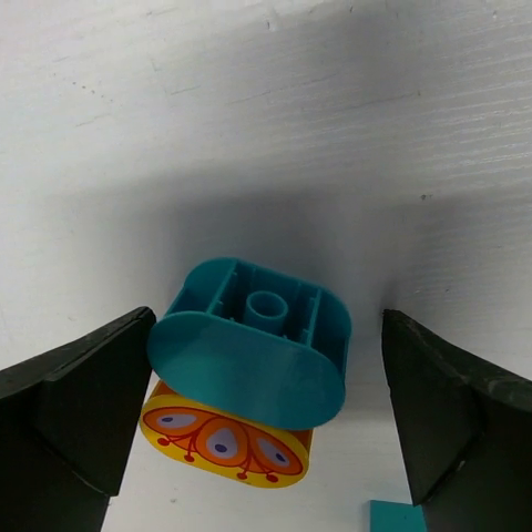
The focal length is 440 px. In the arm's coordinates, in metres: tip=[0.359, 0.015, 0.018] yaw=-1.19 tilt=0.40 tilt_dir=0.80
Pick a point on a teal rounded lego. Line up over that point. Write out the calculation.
Teal rounded lego: pixel (253, 344)
Going straight down, the gripper lands at: (267, 319)
Error right in the picture ~ 0.001 m
Error up in the picture ~ 0.008 m (measured parallel to the ground, though from here the point appears below the landing spot)
Picture right, in the arm's axes = (cos(yaw), sin(yaw)) = (cos(-1.19), sin(-1.19)) = (0.372, -0.928)
Picture up, in the arm's axes = (-sin(yaw), cos(yaw)) = (0.928, 0.372)
Move = error right * picture right + error up * picture up = 0.001 * (0.372, -0.928) + 0.008 * (0.928, 0.372) = (0.008, 0.002) m
New position = tip + move = (0.359, 0.015) + (0.008, 0.002) = (0.367, 0.017) m
Length of the move = sqrt(0.008**2 + 0.002**2) = 0.008 m
Lined up already (within 0.02 m)? 0.008 < 0.02, so yes
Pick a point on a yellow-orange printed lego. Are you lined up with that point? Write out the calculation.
Yellow-orange printed lego: pixel (225, 443)
Going straight down, the gripper lands at: (267, 319)
Error right in the picture ~ -0.011 m
Error up in the picture ~ -0.040 m
Picture right, in the arm's axes = (cos(yaw), sin(yaw)) = (cos(-1.19), sin(-1.19)) = (0.372, -0.928)
Picture up, in the arm's axes = (-sin(yaw), cos(yaw)) = (0.928, 0.372)
Move = error right * picture right + error up * picture up = -0.011 * (0.372, -0.928) + (-0.040) * (0.928, 0.372) = (-0.041, -0.005) m
New position = tip + move = (0.359, 0.015) + (-0.041, -0.005) = (0.318, 0.010) m
Length of the move = sqrt((-0.041)**2 + (-0.005)**2) = 0.041 m
Lined up (within 0.02 m)? 0.041 >= 0.02, so no
